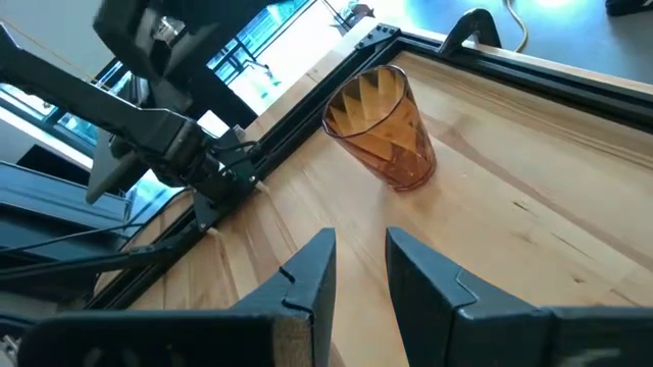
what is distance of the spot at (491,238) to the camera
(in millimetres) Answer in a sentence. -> The photo places the spot at (491,238) at a depth of 292 mm.
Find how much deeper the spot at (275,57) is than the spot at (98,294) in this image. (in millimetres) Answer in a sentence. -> The depth of the spot at (275,57) exceeds that of the spot at (98,294) by 2482 mm.
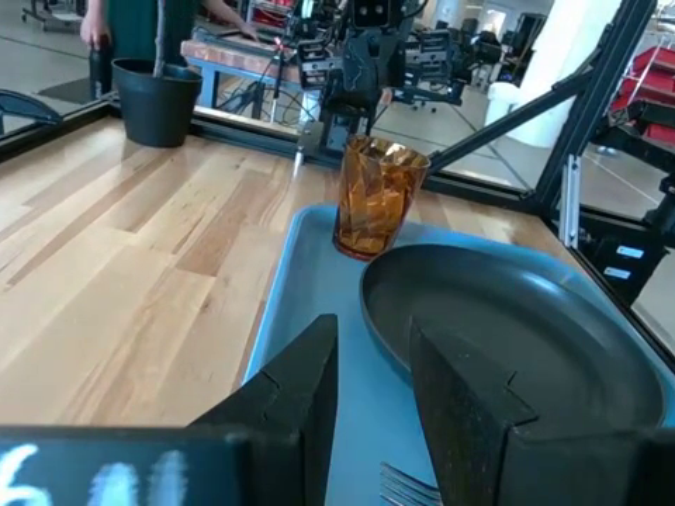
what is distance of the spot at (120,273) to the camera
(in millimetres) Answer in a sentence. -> The photo places the spot at (120,273) at a depth of 386 mm.
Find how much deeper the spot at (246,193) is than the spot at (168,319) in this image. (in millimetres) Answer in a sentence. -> The depth of the spot at (246,193) exceeds that of the spot at (168,319) by 240 mm.
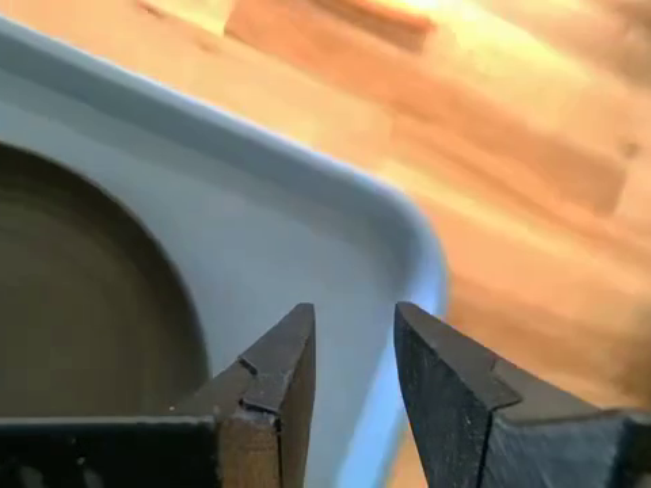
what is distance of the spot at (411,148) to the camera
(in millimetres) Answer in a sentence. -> The photo places the spot at (411,148) at a depth of 286 mm.
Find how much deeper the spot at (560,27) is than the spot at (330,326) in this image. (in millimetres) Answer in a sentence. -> The depth of the spot at (560,27) exceeds that of the spot at (330,326) by 47 mm.
